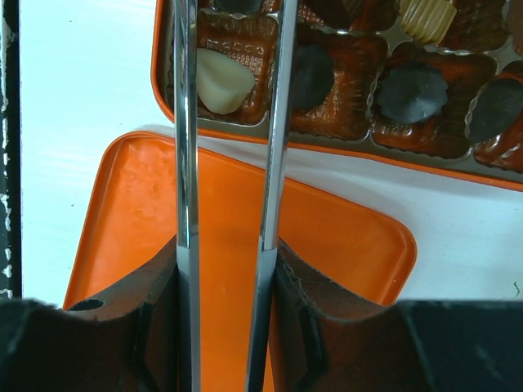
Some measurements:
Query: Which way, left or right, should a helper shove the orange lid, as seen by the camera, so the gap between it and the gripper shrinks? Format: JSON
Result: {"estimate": "left"}
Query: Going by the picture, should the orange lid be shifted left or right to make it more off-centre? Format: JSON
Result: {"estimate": "right"}
